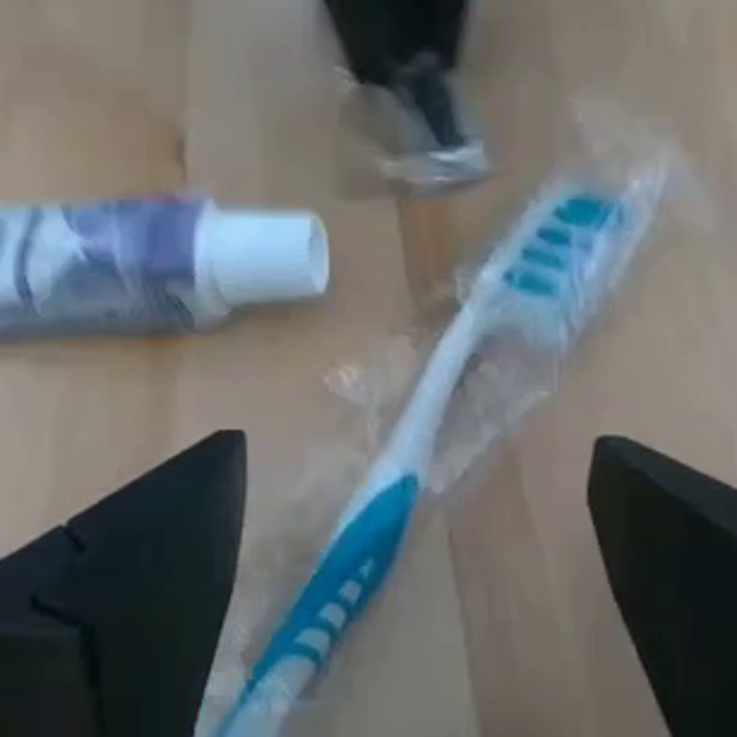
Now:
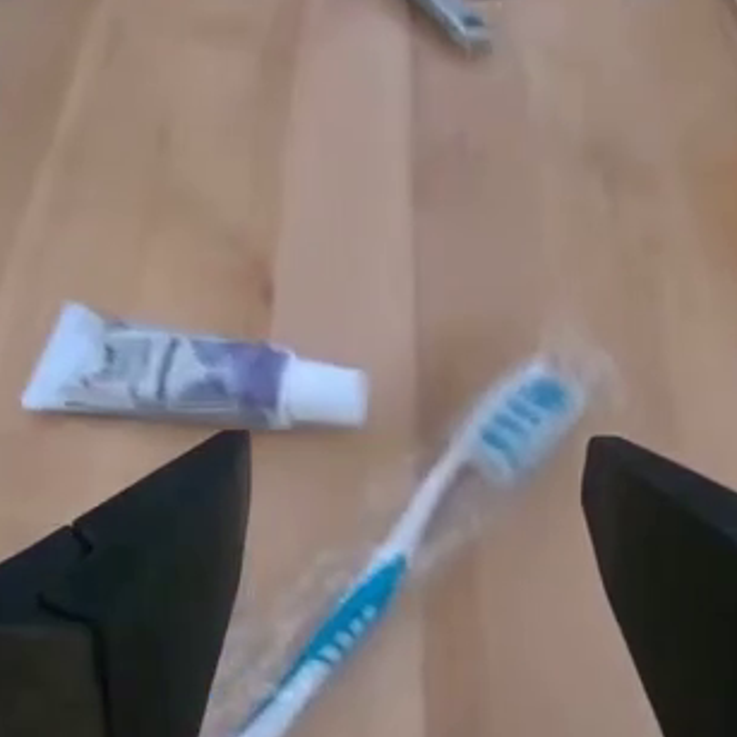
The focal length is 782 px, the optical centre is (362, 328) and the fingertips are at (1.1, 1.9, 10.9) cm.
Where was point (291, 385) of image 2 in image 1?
[213, 250]
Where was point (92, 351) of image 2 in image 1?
out of view
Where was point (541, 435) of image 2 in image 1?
[598, 263]
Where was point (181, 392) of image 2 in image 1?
[52, 282]
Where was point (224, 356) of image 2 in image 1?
[107, 220]
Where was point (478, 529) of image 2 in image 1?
[521, 414]
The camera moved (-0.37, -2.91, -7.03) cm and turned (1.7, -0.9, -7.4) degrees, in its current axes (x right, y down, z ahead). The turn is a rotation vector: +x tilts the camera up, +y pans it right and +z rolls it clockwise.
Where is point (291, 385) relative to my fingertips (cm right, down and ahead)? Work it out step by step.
Match in image 1: (213, 250)
Lens distortion: small
Without the rotation = (213, 250) rotated by (-1.7, 0.9, 7.4) degrees = (236, 256)
Parallax in y = 256 - 385 = -129 px
Pixels from centre = 256 - 328 = -72 px
Depth = (focal length * move down - pixels from centre * move ahead) / parallax = (782 * (-2.91) - (-72) * (-7.03)) / (-129) = (-2275.62 - 506.16) / (-129) = -2781.78 / (-129) = 21.6 cm
Right of the camera = (x - centre x) * depth / focal length = (291 - 362) * 21.6 / 782 = -2.0 cm
Down from the camera = (y - centre y) * depth / focal length = (385 - 328) * 21.6 / 782 = 1.6 cm
From the fingertips = (right, down, depth) - fingertips = (-2.0, 1.6, 21.6) - (1.1, 1.9, 10.9) = (-3.1, -0.3, 10.7) cm
Between the fingers? no
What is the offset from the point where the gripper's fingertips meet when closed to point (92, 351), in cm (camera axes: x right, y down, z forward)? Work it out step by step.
Match in image 1: out of view, so can't triangulate
Depth by eye ~ 23.1 cm
Right of the camera = (x - centre x) * depth / focal length = (92 - 362) * 23.1 / 782 = -8.0 cm
Down from the camera = (y - centre y) * depth / focal length = (351 - 328) * 23.1 / 782 = 0.7 cm
From the fingertips = (right, down, depth) - fingertips = (-8.0, 0.7, 23.1) - (1.1, 1.9, 10.9) = (-9.1, -1.2, 12.2) cm
Between the fingers? no
